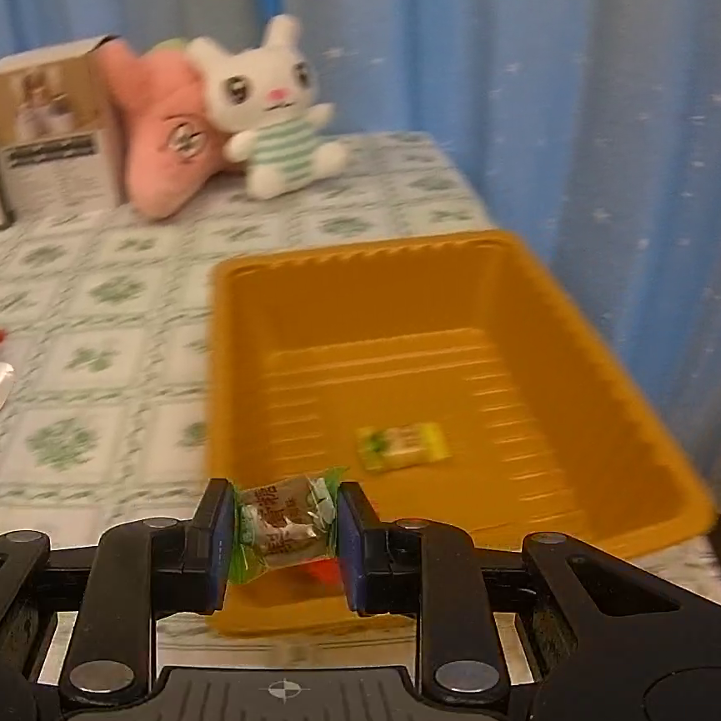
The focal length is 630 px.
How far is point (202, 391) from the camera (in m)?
0.419
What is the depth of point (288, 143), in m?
0.628
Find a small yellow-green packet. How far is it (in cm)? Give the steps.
Pixel: (403, 444)
Edges: (357, 452), (447, 440)
Apparent span = √((447 - 357)² + (452 - 440)²) = 91 px
Physical span ≈ 5.3 cm
Distance = focal length × physical span / apparent span = 630 × 5.3 / 91 = 36.7 cm
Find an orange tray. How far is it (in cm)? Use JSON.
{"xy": [597, 351], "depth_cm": 31.1}
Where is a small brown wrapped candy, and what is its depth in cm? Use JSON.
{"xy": [286, 518], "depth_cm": 13.8}
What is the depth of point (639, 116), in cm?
72.1
